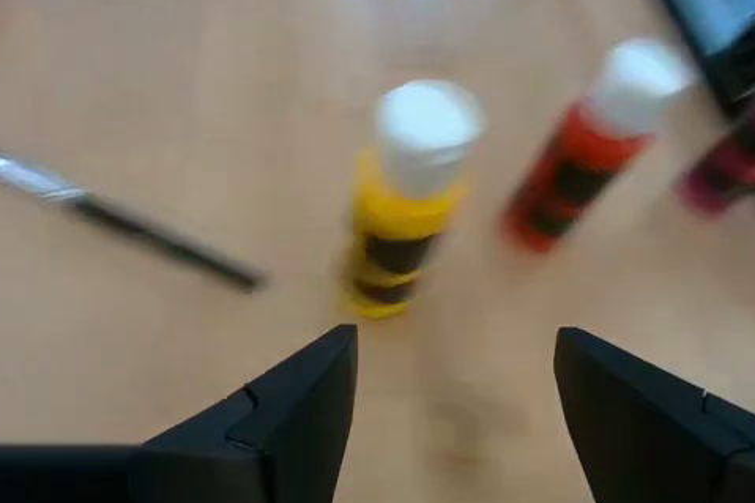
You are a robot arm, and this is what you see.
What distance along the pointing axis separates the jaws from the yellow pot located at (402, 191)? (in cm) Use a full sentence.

Ignoring sideways offset, the yellow pot located at (402, 191) is ahead of the fingertips along the gripper's axis by 4.9 cm.

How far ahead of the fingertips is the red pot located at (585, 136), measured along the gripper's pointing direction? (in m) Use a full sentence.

To be level with the red pot located at (585, 136), the gripper must still advance 0.097 m.

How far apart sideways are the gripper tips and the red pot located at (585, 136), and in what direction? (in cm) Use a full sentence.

The arm's lateral step to align the jaws with the red pot located at (585, 136) is 5.5 cm to the right.

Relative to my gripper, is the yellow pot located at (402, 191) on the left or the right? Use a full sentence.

With the gripper as reference, the yellow pot located at (402, 191) sits to the left.

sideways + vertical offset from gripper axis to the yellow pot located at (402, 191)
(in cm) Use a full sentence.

The alignment correction needed for the yellow pot located at (402, 191) in gripper coordinates is 1.2 cm to the left and 2.3 cm up.

